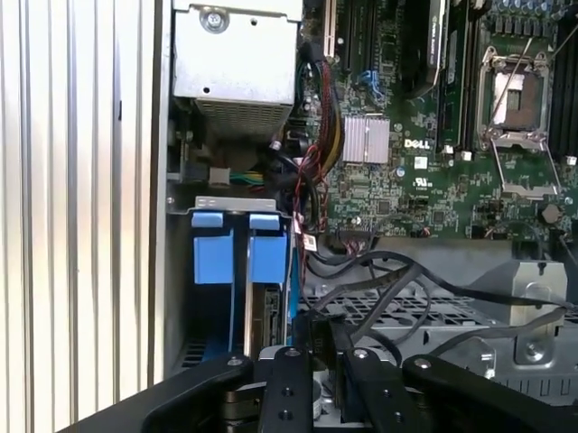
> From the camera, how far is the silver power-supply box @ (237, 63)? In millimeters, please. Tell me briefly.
It's about 183mm away.
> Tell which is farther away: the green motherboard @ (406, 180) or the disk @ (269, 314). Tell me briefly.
The more distant is the green motherboard.
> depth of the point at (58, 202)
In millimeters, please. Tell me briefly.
That's 328mm.
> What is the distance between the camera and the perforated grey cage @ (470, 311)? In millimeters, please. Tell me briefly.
Roughly 316mm.
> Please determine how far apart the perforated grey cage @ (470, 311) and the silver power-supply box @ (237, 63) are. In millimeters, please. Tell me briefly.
Around 282mm.
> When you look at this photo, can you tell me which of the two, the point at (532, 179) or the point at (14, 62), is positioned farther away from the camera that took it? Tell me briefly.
The point at (532, 179) is deeper.
